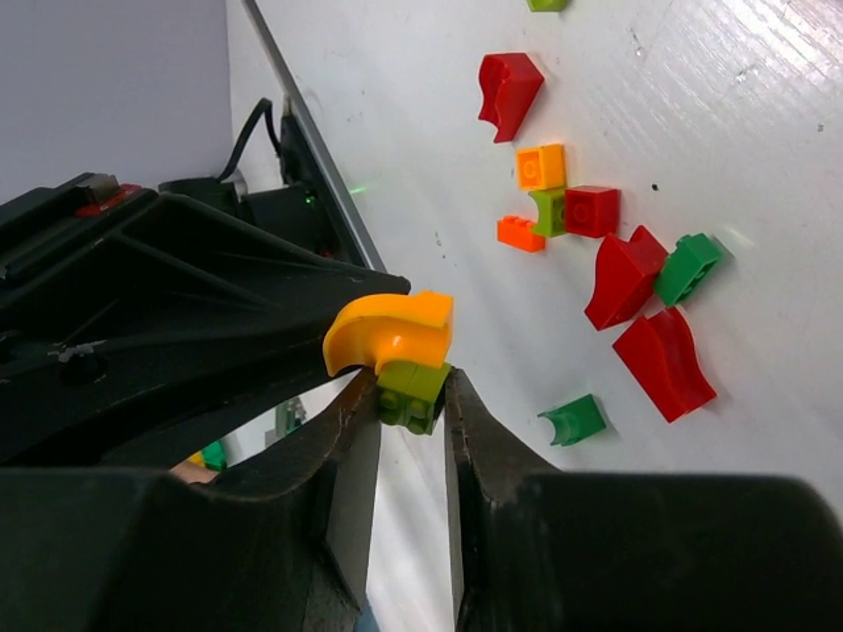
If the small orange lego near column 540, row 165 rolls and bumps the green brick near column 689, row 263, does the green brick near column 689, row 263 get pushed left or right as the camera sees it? Right.
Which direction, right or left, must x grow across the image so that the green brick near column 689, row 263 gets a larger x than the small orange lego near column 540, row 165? Right.
